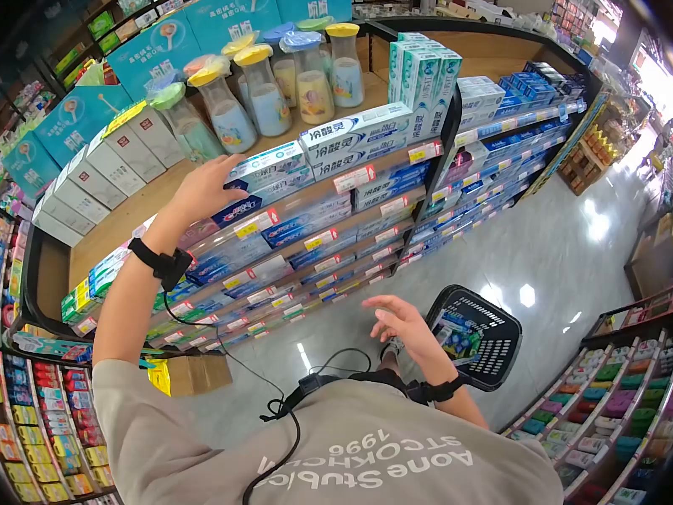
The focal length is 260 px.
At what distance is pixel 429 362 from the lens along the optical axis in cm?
40.4

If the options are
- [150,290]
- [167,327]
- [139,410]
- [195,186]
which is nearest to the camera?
[139,410]

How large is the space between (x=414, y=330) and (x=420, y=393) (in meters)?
0.138

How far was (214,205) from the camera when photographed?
37.0cm

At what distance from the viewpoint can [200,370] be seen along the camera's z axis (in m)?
1.164

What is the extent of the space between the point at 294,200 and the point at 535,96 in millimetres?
849

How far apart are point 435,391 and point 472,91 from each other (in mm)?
655

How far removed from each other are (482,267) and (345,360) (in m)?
1.142

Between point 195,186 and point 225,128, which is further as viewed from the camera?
point 225,128

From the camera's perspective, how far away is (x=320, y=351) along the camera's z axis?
1.481 m

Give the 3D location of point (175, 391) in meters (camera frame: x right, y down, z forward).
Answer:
(-0.807, 0.700, 0.981)

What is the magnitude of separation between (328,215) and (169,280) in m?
0.410

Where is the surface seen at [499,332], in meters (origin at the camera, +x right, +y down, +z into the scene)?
(0.871, 0.418, 1.129)

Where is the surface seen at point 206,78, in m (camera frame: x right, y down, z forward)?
(-0.234, -0.320, 0.350)

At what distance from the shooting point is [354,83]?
0.529m

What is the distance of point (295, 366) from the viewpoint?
159.6 centimetres

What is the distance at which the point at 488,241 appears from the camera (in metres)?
1.680

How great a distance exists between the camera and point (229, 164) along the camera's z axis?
1.287ft

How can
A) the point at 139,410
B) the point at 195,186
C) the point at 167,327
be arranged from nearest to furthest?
the point at 139,410, the point at 195,186, the point at 167,327

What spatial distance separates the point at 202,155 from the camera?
501 millimetres

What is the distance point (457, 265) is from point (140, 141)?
1.794m

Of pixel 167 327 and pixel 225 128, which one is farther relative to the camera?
pixel 167 327
